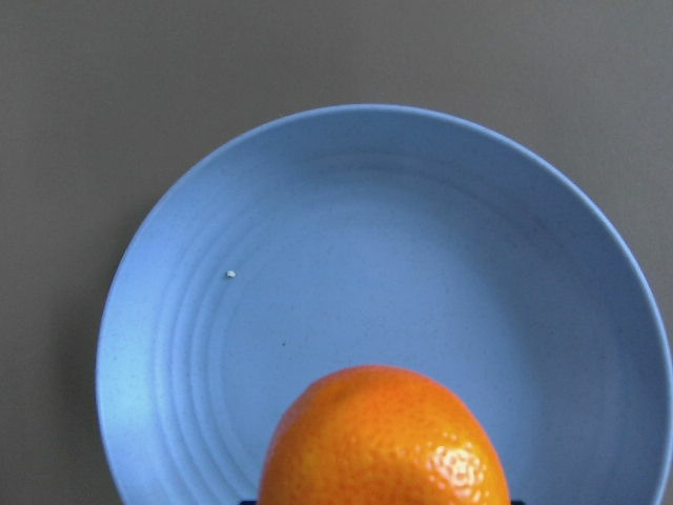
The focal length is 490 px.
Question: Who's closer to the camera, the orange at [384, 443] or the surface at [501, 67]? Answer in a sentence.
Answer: Measured from the camera, the closer of the orange at [384, 443] and the surface at [501, 67] is the orange at [384, 443].

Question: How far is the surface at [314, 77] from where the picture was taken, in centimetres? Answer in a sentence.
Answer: The distance from the camera to the surface at [314, 77] is 22.6 cm.

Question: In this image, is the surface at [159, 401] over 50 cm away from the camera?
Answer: No

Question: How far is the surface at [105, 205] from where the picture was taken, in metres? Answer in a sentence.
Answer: The camera is separated from the surface at [105, 205] by 0.247 m.

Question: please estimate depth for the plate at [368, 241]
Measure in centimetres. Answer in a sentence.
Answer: The camera is separated from the plate at [368, 241] by 21.7 cm.

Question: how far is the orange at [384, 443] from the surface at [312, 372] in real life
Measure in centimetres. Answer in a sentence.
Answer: A straight line from the surface at [312, 372] to the orange at [384, 443] would be 11.0 cm long.

